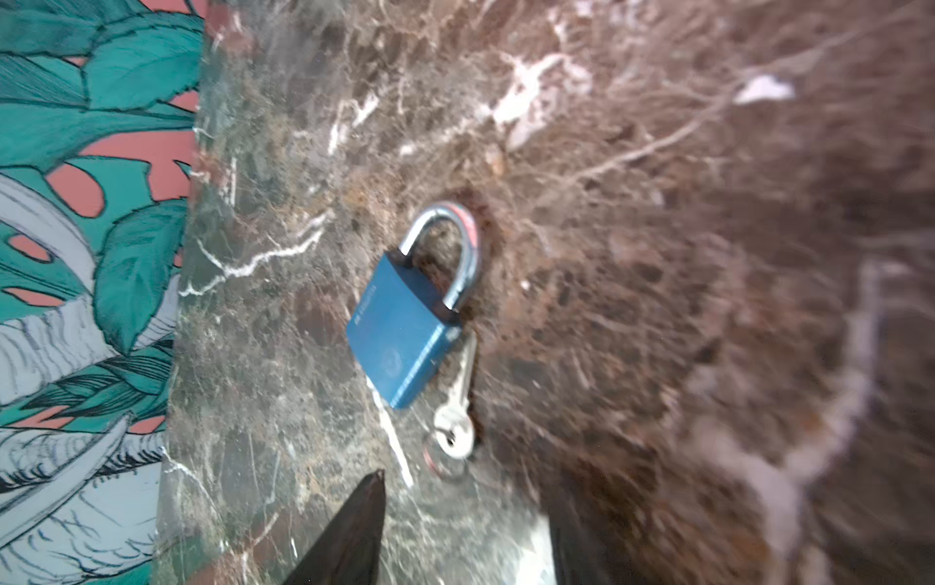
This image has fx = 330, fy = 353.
> From the fingertips, how far forward (along the gripper axis) is the silver key located at (456, 404)? In cm, please.
3.0 cm
> From the fingertips, how far forward (along the gripper axis) is the blue padlock located at (404, 328)? In cm, please.
4.0 cm
> on the wrist cam picture how far up or down is the blue padlock located at (404, 328) from where the fingers aim
In cm, please.
up 2.7 cm
> lateral offset of the blue padlock located at (404, 328) from the gripper fingers? In cm, please.
left 2.0 cm
